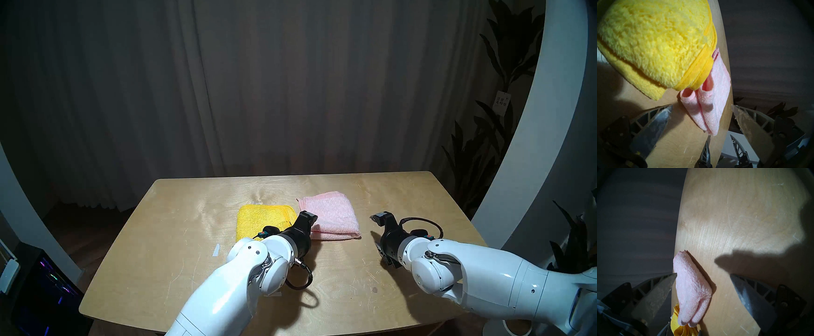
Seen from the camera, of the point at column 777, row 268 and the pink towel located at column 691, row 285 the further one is the pink towel located at column 691, row 285.
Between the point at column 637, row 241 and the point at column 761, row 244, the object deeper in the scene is the point at column 637, row 241.
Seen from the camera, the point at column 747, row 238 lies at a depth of ninety-five millimetres.
